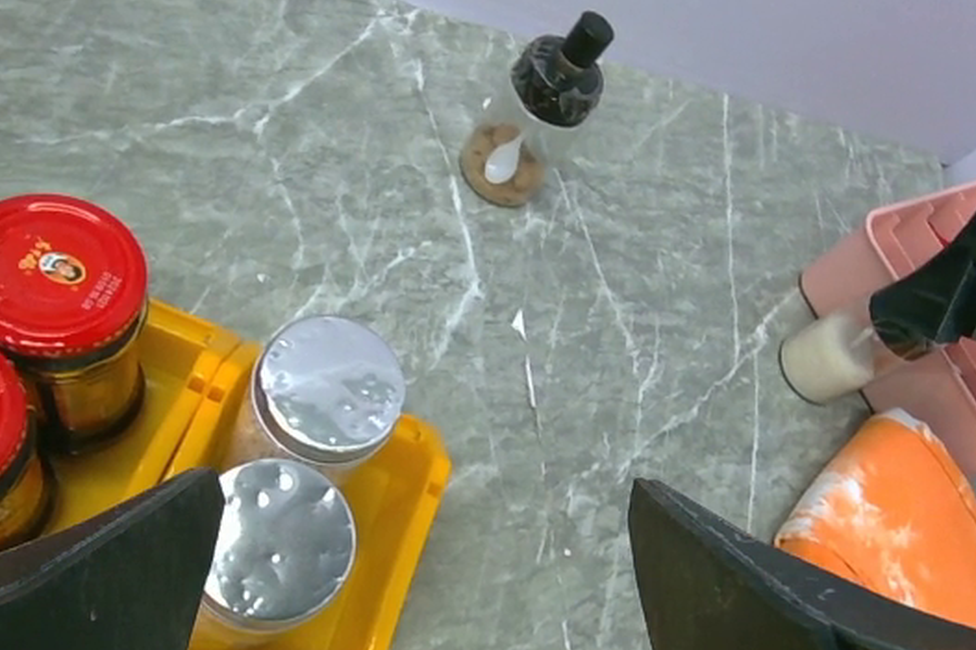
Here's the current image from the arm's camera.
Operator: Between the orange cloth and the dark round cap, which is further from where the shot was taken?
A: the orange cloth B: the dark round cap
Robot: A
Operator: The small bottle at (526,126) less wide than 4 cm?
A: No B: Yes
Robot: A
Operator: Depth reading at the small bottle at (526,126)?
A: 96.3 cm B: 48.2 cm
Robot: B
Operator: What is the maximum extent of the small bottle at (526,126)?
A: 7.2 cm B: 57.2 cm C: 28.7 cm D: 14.4 cm
Robot: D
